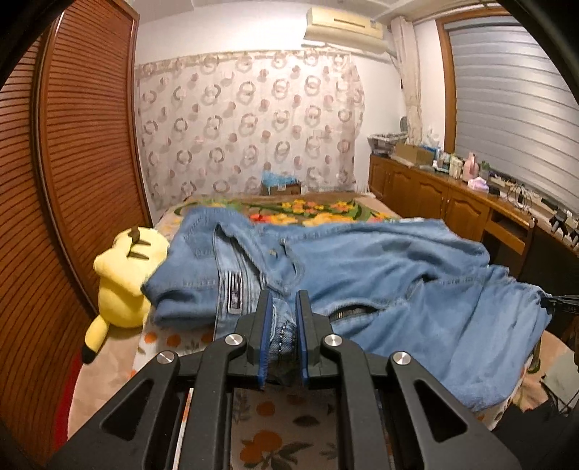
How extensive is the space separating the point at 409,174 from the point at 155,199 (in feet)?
7.795

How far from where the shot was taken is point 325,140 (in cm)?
198.9

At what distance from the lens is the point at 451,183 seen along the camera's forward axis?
1189 mm

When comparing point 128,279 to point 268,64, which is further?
point 268,64

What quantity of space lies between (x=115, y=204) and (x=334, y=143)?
192.7cm

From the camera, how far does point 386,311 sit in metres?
0.250

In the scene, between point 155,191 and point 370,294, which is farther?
point 155,191

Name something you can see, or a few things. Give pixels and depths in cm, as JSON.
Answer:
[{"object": "jeans", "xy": [362, 274], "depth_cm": 34.2}, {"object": "wooden sideboard", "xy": [434, 195], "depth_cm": 135.5}, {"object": "open box", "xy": [412, 153], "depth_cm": 154.9}, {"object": "cardboard box", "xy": [280, 186], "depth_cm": 193.8}, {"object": "yellow soft toy", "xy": [123, 285], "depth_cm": 45.3}]

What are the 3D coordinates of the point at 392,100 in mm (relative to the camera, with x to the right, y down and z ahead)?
(1184, -1546, 1860)

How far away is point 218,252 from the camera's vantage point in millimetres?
324

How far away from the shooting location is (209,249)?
0.340m

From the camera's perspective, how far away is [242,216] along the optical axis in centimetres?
44.0

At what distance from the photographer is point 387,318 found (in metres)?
0.238

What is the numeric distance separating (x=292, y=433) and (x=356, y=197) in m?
1.561

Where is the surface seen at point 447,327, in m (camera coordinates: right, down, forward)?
(0.205, 0.107, 0.210)

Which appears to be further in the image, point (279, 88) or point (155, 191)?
point (155, 191)

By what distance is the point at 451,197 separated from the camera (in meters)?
1.187

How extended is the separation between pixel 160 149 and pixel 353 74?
2.014m
